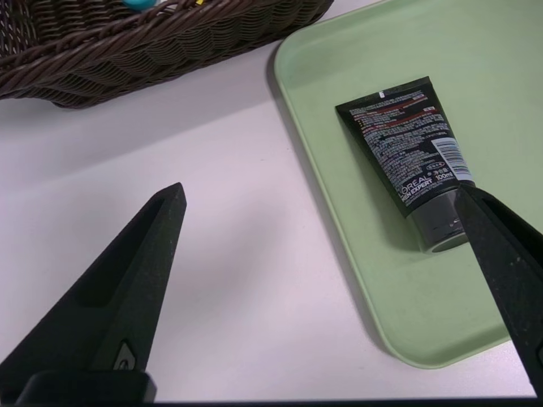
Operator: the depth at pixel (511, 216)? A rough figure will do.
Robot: That's 95 millimeters.
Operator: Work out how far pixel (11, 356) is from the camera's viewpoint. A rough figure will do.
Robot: 67 millimeters from the camera.
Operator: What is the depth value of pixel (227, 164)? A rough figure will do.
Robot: 287 millimeters.
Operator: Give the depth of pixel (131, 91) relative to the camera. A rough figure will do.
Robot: Around 306 millimeters.
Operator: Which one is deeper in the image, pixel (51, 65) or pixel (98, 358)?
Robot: That would be pixel (51, 65).
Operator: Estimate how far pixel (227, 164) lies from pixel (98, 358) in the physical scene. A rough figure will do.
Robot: I get 228 millimeters.
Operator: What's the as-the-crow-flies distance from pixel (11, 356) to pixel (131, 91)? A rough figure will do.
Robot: My estimate is 275 millimeters.
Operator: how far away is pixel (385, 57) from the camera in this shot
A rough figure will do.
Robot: The camera is 289 millimeters from pixel (385, 57).
